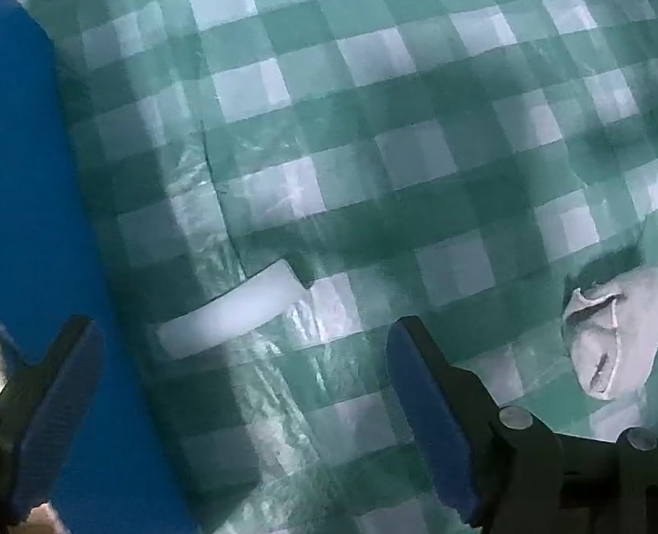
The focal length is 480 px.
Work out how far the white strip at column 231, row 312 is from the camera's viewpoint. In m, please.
0.209 m
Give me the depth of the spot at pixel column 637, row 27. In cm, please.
24.6 cm
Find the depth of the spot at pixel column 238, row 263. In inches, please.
8.8 in
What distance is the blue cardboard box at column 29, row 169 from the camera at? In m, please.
0.160 m
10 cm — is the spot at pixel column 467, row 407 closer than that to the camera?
yes
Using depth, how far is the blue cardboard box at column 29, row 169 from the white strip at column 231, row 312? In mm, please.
107 mm
